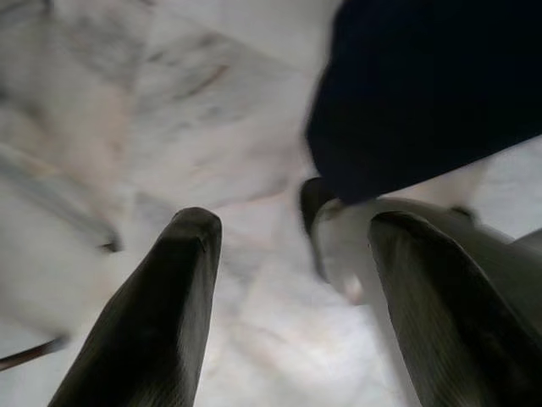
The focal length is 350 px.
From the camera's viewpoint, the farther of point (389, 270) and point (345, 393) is point (345, 393).
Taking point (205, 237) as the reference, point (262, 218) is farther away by 54 centimeters.
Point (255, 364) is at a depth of 64 centimeters.
